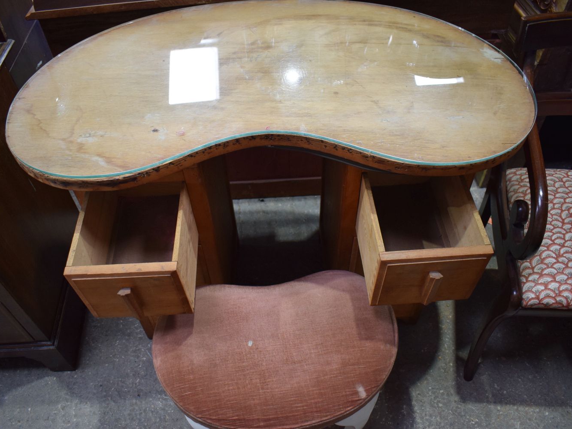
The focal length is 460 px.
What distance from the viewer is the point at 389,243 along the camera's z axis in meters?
1.31

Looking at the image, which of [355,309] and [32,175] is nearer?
[32,175]

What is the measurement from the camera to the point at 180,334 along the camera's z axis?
113cm

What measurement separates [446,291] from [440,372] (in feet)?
1.62

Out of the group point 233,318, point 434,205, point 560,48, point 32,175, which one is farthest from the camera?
point 560,48

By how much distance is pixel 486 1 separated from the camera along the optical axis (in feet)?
4.90

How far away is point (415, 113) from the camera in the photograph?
3.41 feet

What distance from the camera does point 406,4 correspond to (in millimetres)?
1496

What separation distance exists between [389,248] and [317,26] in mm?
656

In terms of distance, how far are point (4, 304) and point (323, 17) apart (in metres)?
1.20

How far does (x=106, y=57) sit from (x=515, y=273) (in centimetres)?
120

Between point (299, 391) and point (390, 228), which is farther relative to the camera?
point (390, 228)

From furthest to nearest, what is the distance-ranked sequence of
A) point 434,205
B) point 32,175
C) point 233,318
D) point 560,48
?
1. point 560,48
2. point 434,205
3. point 233,318
4. point 32,175

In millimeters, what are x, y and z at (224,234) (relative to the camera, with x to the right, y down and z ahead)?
(-210, 69, 1545)

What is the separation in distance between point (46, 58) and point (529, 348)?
2.03 m

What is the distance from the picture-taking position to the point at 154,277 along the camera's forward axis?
3.27ft

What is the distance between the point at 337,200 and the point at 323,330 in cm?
40

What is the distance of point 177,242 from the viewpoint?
1.04m

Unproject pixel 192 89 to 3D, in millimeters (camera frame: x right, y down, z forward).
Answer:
(-227, -306, 1108)

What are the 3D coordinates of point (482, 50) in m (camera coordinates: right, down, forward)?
(0.51, -0.43, 1.20)

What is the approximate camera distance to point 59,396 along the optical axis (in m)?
1.45

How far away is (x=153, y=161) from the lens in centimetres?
95

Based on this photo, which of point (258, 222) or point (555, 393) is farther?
point (258, 222)
